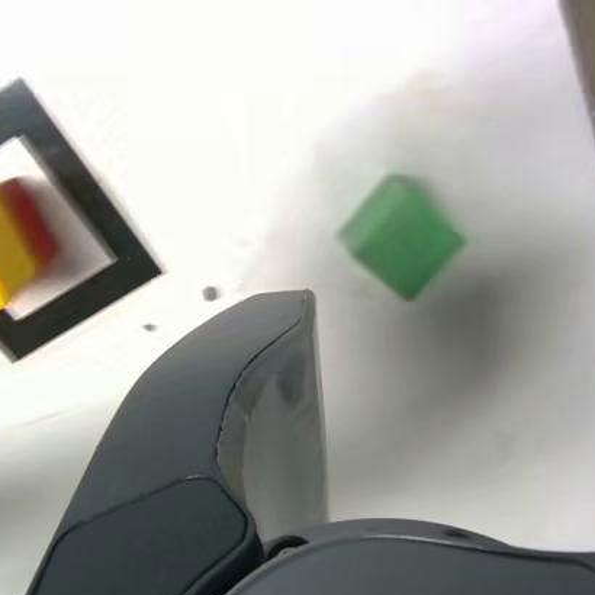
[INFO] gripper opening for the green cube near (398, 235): 4.9 cm.
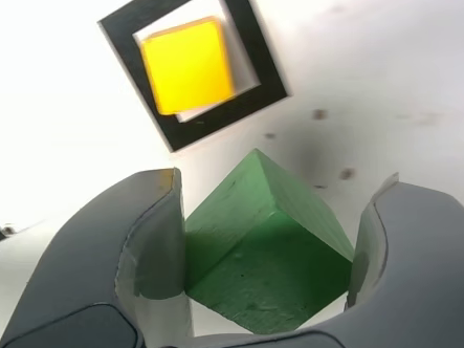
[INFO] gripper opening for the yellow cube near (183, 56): 4.9 cm.
